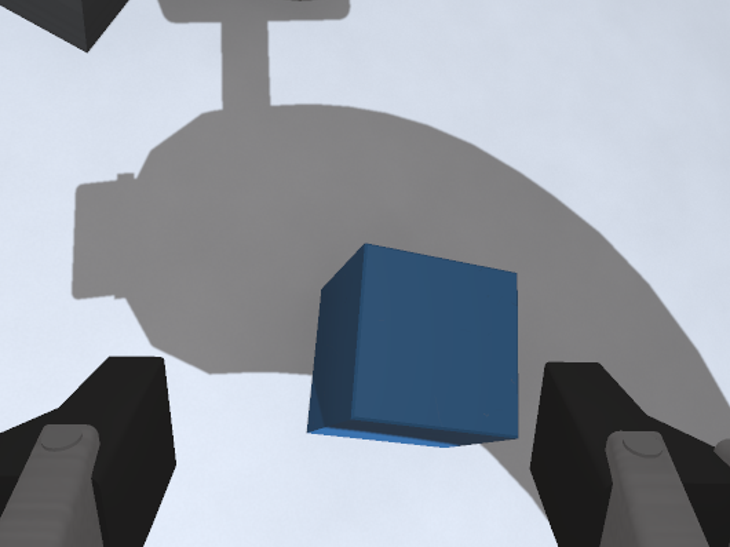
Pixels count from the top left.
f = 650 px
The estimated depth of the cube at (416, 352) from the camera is 6.3 inches.
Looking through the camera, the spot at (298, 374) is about 7.7 inches away.
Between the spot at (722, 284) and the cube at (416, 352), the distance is 6.6 inches.
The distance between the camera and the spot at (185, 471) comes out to 7.0 inches.
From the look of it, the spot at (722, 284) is 10.3 inches from the camera.
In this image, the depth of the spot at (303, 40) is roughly 9.1 inches.
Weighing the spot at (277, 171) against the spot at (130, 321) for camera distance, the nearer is the spot at (130, 321).
